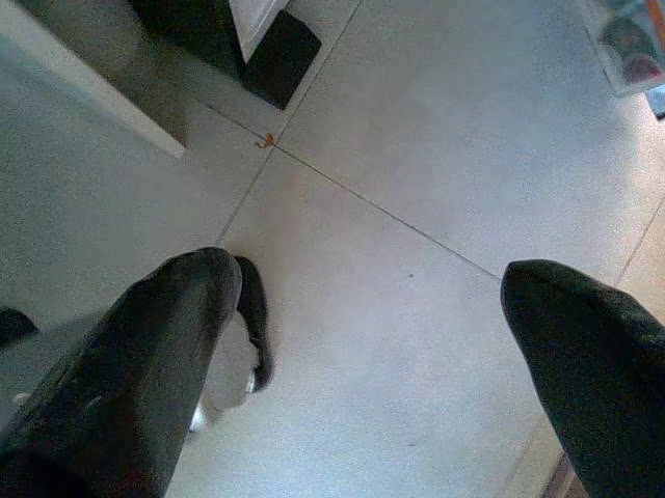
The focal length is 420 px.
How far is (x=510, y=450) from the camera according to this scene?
2.049ft

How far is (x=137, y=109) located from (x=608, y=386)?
1.520 feet

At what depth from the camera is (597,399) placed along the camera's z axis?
0.070 m

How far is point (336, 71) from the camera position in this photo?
61.0 cm

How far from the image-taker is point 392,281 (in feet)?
2.003

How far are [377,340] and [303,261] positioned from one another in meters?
0.156

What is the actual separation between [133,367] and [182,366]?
0.048 feet

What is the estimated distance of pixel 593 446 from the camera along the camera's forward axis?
7.1 cm

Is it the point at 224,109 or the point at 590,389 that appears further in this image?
the point at 224,109

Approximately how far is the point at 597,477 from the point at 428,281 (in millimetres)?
551

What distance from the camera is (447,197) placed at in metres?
0.614

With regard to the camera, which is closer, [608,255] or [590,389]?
[590,389]

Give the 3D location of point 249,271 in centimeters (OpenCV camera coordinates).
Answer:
(-11.4, 3.6, 58.1)

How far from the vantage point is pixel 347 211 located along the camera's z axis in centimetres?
60.8

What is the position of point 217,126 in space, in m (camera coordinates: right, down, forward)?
(-0.164, -0.169, 0.602)

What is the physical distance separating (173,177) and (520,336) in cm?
57.7

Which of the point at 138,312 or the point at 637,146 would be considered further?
the point at 637,146

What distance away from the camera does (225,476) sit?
60.8 cm

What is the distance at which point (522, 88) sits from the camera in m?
0.614

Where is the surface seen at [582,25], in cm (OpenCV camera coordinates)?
(36.8, -32.5, 62.5)

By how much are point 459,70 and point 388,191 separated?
0.204 m
